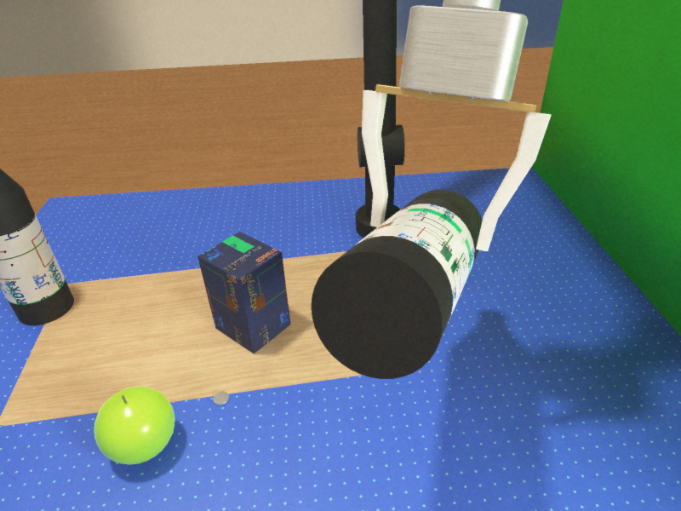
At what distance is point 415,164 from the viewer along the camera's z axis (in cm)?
288.1

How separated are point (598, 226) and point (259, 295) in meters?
0.576

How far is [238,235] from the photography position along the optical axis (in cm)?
64.8

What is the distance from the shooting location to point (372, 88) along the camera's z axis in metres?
0.726

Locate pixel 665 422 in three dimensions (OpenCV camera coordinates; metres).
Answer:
(0.358, 0.183, 0.546)

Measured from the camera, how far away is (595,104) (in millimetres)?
804

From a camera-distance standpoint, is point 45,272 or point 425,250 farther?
point 45,272

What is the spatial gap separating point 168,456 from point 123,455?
56 millimetres

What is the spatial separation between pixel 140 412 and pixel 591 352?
21.18 inches

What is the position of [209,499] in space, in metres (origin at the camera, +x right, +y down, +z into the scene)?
(-0.130, 0.242, 0.492)

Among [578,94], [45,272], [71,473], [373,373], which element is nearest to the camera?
[373,373]

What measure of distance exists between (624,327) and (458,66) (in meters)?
0.475

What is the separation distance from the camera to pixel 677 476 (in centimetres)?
49.5

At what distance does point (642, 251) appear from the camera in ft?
2.341

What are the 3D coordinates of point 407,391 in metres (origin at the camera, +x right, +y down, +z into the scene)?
(0.080, 0.162, 0.591)

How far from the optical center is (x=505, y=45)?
1.185 ft

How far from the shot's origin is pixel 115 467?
0.523m

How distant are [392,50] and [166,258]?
487 millimetres

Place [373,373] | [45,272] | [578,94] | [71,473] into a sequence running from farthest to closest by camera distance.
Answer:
[578,94], [45,272], [71,473], [373,373]

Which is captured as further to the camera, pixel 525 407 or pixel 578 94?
pixel 578 94

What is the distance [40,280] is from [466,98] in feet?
1.977

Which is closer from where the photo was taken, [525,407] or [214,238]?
[525,407]

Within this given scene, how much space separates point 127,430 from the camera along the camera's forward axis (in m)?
0.486
